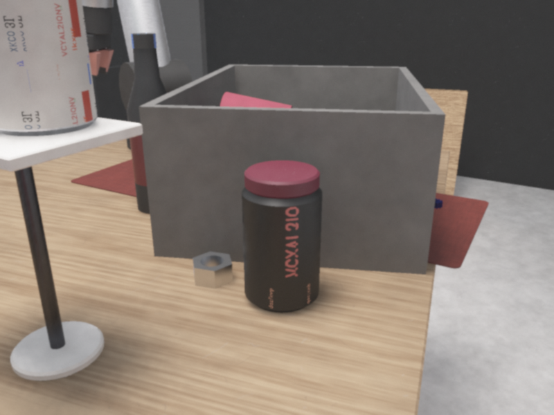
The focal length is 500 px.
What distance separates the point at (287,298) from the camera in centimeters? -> Around 45.4 centimeters.
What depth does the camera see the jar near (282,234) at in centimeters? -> The camera is 43.0 centimeters from the jar near (282,234).
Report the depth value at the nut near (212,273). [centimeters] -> Depth: 50.0 centimeters.
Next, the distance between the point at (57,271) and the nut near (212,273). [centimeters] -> About 17.7 centimeters.
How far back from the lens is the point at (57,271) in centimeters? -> Around 54.0 centimeters.
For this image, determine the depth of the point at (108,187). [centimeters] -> Estimated at 78.4 centimeters.
